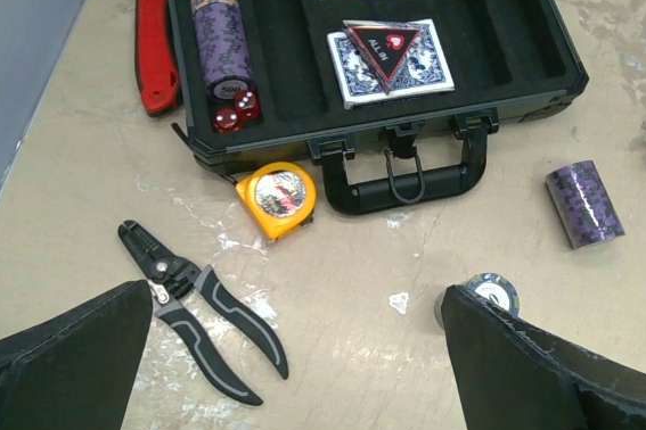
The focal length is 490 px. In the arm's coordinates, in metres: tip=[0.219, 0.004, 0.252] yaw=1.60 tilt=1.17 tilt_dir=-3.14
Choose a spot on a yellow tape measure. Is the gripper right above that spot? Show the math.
Yellow tape measure: at (278, 197)
Going straight down, the gripper lands at: (291, 345)
Offset right in the image ≈ -0.013 m
Offset up in the image ≈ 0.113 m
Image right, in the arm's axes = (cos(yaw), sin(yaw)) = (cos(1.60), sin(1.60)) = (-0.029, 1.000)
Image up, in the arm's axes = (-sin(yaw), cos(yaw)) = (-1.000, -0.029)
Move = offset right * image right + offset up * image up = -0.013 * (-0.029, 1.000) + 0.113 * (-1.000, -0.029) = (-0.113, -0.016) m
Target = tip + move = (0.219, 0.004) + (-0.113, -0.016) = (0.106, -0.012) m
Length of the move = sqrt((-0.113)^2 + (-0.016)^2) = 0.114 m
Lined up (within 0.02 m)? 0.114 >= 0.02, so no
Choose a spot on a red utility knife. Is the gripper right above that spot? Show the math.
Red utility knife: at (155, 43)
Going straight down, the gripper lands at: (291, 345)
Offset right in the image ≈ -0.125 m
Offset up in the image ≈ 0.253 m
Image right, in the arm's axes = (cos(yaw), sin(yaw)) = (cos(1.60), sin(1.60)) = (-0.029, 1.000)
Image up, in the arm's axes = (-sin(yaw), cos(yaw)) = (-1.000, -0.029)
Move = offset right * image right + offset up * image up = -0.125 * (-0.029, 1.000) + 0.253 * (-1.000, -0.029) = (-0.249, -0.132) m
Target = tip + move = (0.219, 0.004) + (-0.249, -0.132) = (-0.030, -0.128) m
Length of the move = sqrt((-0.249)^2 + (-0.132)^2) = 0.282 m
Lined up (within 0.02 m)? 0.282 >= 0.02, so no
